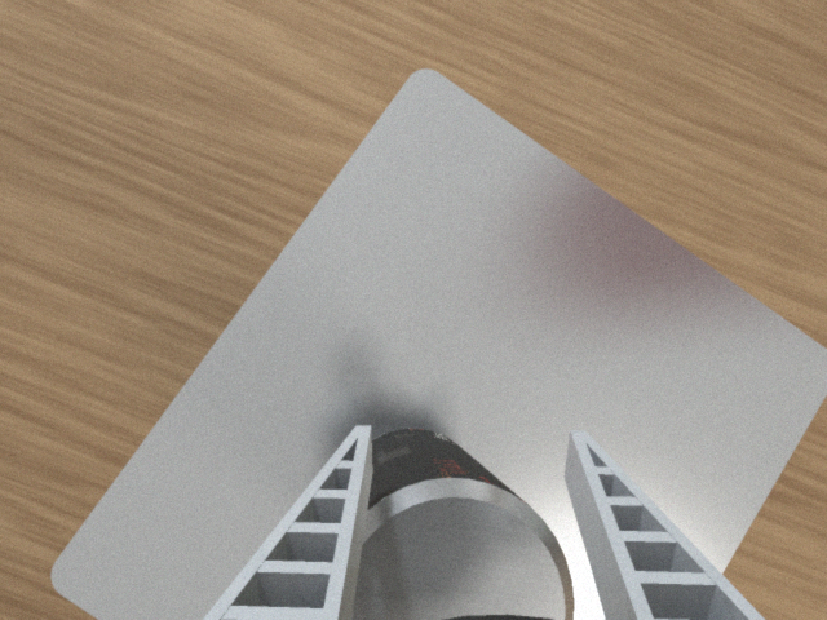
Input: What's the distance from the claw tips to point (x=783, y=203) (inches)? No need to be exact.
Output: 10
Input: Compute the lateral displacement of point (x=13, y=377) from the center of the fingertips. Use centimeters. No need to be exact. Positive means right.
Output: -19
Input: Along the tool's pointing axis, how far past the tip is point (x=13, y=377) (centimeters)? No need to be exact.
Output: 10
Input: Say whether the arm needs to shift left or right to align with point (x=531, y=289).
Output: right
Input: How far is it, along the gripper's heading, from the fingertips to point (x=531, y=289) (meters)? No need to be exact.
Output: 0.14
